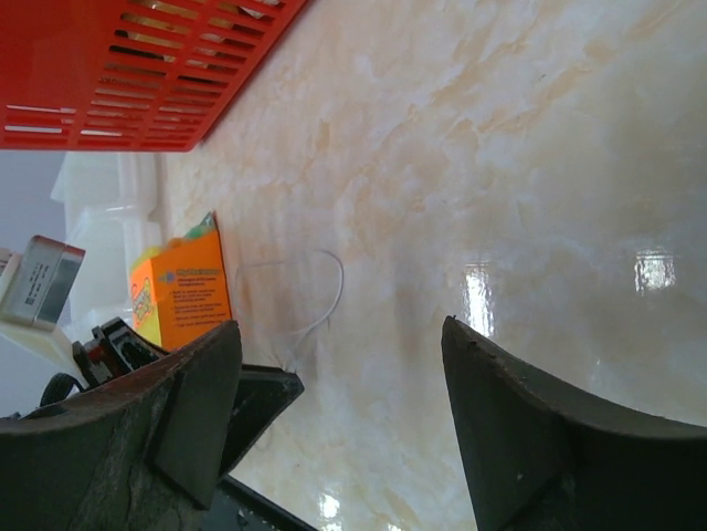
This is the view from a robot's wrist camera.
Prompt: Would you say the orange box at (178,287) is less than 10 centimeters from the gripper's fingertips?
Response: no

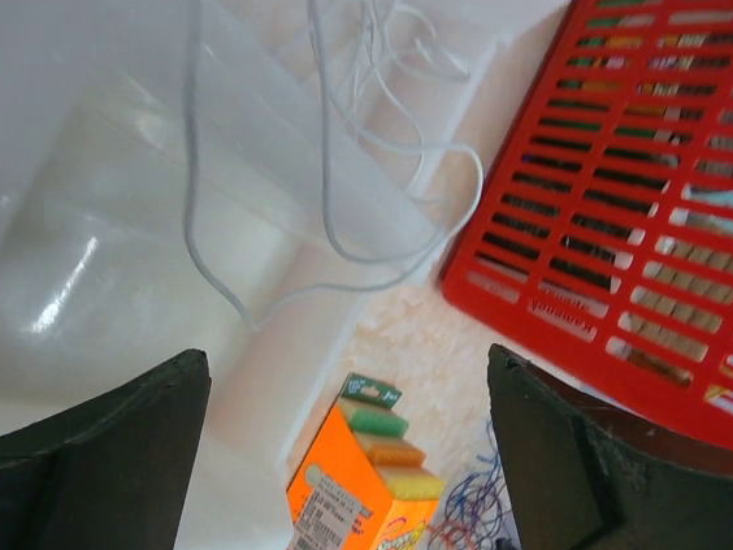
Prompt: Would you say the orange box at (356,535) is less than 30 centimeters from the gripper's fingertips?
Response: yes

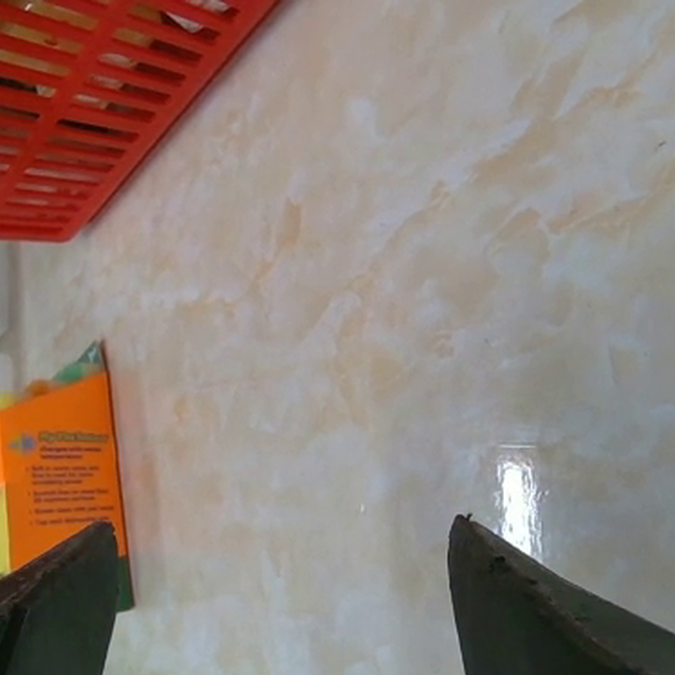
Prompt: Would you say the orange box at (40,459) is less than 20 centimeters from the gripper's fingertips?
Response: no

